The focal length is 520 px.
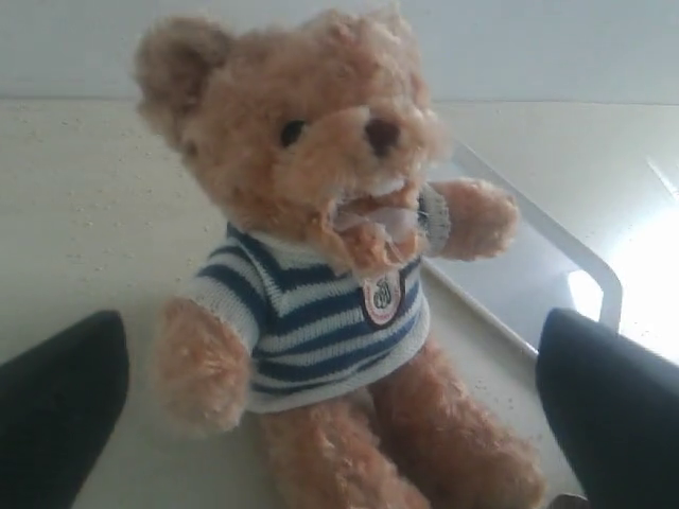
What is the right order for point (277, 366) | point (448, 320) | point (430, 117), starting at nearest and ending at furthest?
point (430, 117)
point (277, 366)
point (448, 320)

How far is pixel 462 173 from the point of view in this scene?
0.550 m

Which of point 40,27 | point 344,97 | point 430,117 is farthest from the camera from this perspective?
point 40,27

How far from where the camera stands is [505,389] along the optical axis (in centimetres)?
39.1

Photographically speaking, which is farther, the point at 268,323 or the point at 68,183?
the point at 68,183

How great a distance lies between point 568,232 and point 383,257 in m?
0.422

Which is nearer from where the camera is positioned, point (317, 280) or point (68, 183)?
point (317, 280)

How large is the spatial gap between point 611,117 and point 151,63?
847mm

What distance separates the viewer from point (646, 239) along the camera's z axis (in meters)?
0.650

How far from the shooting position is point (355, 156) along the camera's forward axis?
0.621 ft

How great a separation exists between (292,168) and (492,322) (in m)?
0.291

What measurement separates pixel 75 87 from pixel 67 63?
2.1cm

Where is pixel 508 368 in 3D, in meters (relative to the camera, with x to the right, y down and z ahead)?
(0.133, 0.106, 0.406)

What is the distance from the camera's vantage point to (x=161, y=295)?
0.313 m

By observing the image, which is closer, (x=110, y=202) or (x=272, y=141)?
(x=272, y=141)

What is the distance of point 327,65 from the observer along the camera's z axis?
196 millimetres

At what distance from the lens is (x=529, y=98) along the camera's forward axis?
0.752 m

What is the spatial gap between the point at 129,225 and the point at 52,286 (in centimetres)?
6.1

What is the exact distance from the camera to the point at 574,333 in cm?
9.4

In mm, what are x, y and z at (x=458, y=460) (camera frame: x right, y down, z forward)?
(63, 120, 275)

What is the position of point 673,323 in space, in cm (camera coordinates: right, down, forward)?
(35.2, 9.7, 55.3)

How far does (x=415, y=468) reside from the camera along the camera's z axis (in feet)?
0.928

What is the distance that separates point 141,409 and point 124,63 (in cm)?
25.0
